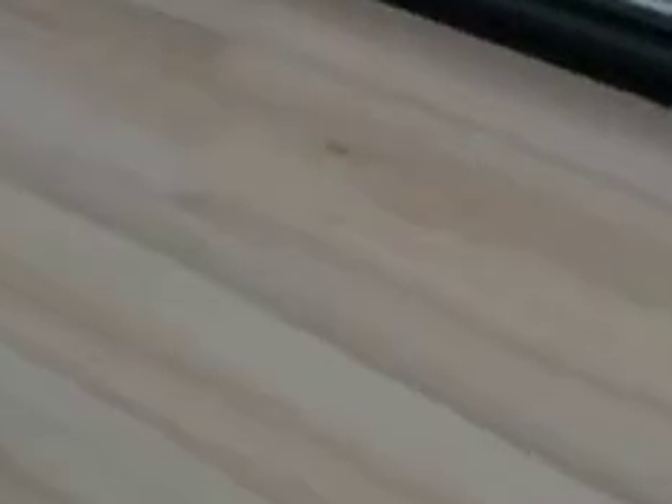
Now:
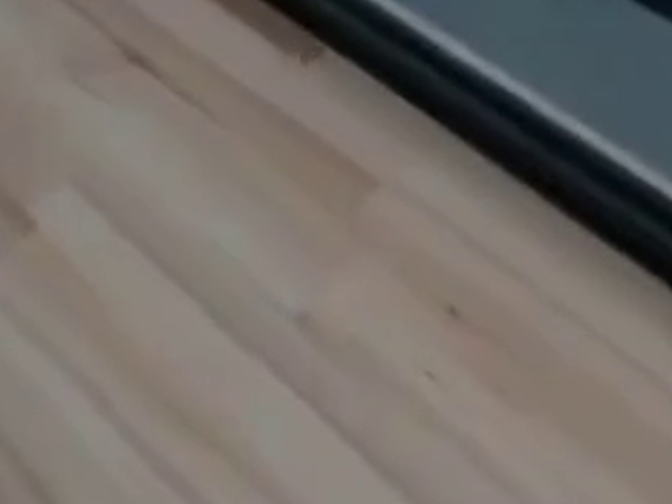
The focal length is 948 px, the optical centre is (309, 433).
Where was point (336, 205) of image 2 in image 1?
[192, 76]
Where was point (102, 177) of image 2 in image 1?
out of view
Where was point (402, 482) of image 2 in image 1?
[331, 331]
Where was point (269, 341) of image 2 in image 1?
[162, 230]
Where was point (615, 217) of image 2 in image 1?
[477, 6]
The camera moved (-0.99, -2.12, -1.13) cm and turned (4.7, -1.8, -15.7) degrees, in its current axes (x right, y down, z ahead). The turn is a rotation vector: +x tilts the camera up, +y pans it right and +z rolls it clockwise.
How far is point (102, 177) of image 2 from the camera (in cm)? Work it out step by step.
Same point in image 1: out of view, so can't triangulate
Depth by eye: about 41.5 cm
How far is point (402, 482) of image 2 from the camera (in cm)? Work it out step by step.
Same point in image 1: (331, 331)
Lens distortion: small
Without the rotation = (331, 331) rotated by (-4.7, 1.8, 15.7) degrees = (376, 422)
Shift in y = 422 - 482 = -60 px
Pixels from centre = 422 - 433 = -11 px
Depth = (focal length * move down - pixels from centre * move ahead) / shift = (948 * (-2.12) - (-11) * (-1.13)) / (-60) = (-2009.76 - 12.43) / (-60) = -2022.19 / (-60) = 33.7 cm
